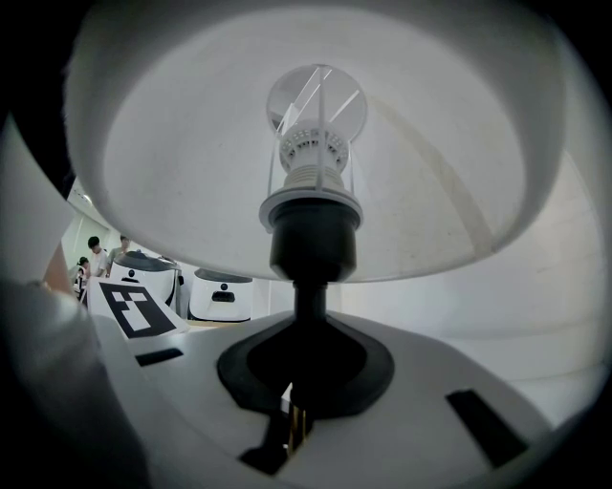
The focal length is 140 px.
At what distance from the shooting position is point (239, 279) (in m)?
1.064

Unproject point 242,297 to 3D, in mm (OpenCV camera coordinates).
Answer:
(-525, 433, 1026)

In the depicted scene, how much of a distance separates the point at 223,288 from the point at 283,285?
0.857 metres

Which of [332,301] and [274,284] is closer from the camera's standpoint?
[274,284]

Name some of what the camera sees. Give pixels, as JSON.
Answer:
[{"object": "black socket", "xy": [313, 244]}]

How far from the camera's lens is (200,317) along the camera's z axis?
2.739 feet

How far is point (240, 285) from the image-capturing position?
1.051m

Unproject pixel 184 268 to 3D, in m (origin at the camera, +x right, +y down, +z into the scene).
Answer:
(-1.401, 0.300, 1.302)

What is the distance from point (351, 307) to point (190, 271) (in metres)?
1.735

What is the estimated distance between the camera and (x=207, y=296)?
0.913 m

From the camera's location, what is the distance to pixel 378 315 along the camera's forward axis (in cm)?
34.3

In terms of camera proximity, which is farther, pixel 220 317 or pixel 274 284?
pixel 220 317

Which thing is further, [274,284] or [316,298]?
[274,284]

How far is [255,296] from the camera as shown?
0.599 meters

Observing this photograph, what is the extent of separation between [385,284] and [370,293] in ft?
0.190

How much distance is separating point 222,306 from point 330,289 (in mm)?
913

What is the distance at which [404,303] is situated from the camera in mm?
294

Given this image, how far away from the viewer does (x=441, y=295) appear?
0.228 meters
